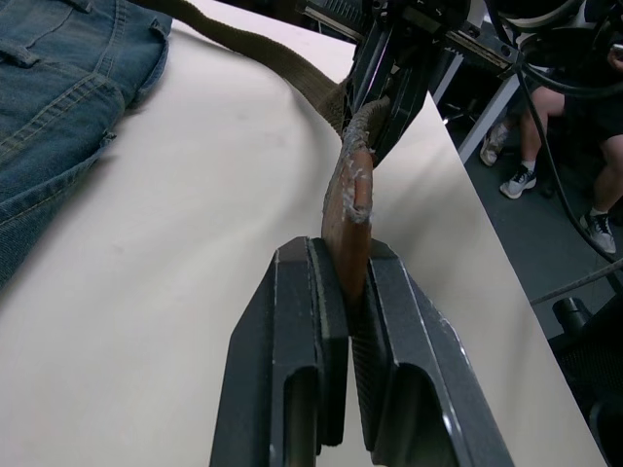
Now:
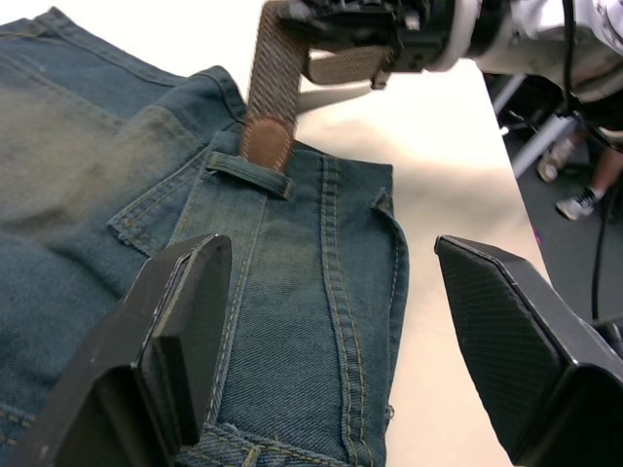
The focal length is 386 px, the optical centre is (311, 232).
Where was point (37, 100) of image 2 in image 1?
out of view
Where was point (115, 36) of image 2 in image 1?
hidden
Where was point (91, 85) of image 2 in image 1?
hidden
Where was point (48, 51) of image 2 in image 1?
out of view
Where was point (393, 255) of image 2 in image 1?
moved
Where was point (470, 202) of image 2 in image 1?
[435, 203]
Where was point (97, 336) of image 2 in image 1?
on the gripper
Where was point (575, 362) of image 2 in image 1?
on the gripper
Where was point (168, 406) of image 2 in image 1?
on the gripper
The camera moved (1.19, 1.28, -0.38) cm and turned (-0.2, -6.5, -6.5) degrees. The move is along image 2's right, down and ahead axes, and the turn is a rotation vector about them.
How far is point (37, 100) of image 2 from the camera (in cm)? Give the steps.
Match in image 1: out of view, so can't triangulate
Estimated depth ≈ 25.9 cm
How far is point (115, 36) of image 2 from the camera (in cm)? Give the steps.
Match in image 1: hidden, so can't triangulate
Estimated depth ≈ 35.3 cm
